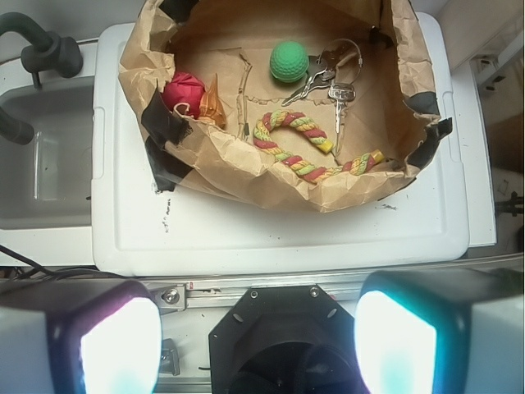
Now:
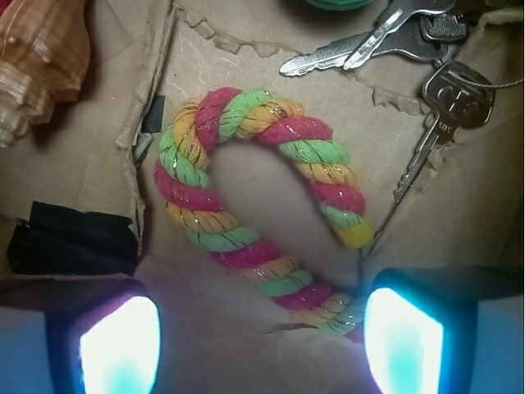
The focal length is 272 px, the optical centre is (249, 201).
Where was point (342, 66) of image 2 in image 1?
[300, 97]
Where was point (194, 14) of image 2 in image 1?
[250, 96]
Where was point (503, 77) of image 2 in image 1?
[355, 80]
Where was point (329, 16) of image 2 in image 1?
[291, 85]
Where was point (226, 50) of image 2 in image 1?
[263, 104]
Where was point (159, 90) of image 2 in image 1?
[246, 121]
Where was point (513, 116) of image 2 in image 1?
[366, 91]
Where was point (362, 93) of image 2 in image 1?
[310, 103]
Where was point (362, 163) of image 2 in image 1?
[319, 123]
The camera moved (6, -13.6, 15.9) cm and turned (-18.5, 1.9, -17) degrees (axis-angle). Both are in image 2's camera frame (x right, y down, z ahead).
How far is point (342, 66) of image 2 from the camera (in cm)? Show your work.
Same point in image 1: (300, 97)
Lens distortion: small
Without the rotation = (300, 97) rotated by (18.5, -1.9, 17) degrees = (348, 4)
Disparity in y = 4 - 66 = -62 px
Pixels from centre = 4 - 201 = -197 px
Depth = (focal length * move down - pixels from centre * move ahead) / disparity = (272 * (-13.6) - (-197) * 15.9) / (-62) = (-3699.2 - (-3132.3)) / (-62) = -566.9 / (-62) = 9.1 cm
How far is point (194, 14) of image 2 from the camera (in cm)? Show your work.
Same point in image 1: (250, 96)
Lens distortion: too large to triangulate
Depth by eye ≈ 9.4 cm
